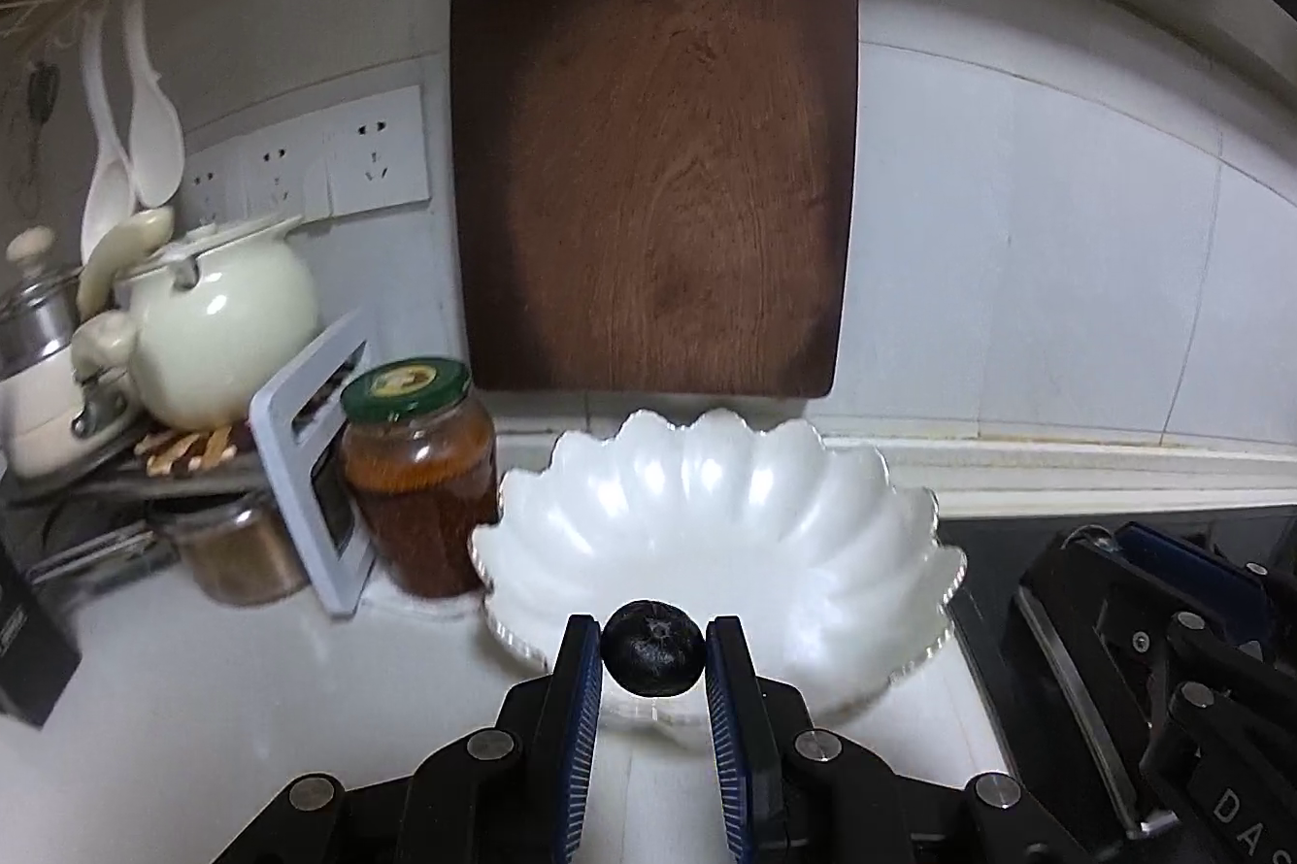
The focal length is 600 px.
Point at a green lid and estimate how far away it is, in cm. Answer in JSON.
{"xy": [406, 389], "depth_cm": 32.6}
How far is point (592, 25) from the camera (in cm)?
29.4
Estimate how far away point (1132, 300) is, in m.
0.387
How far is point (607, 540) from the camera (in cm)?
41.2
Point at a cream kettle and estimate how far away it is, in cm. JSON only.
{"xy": [218, 317], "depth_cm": 28.9}
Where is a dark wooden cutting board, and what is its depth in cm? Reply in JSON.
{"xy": [655, 143], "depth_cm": 33.7}
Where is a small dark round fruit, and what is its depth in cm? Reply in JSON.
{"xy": [652, 649], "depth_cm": 11.8}
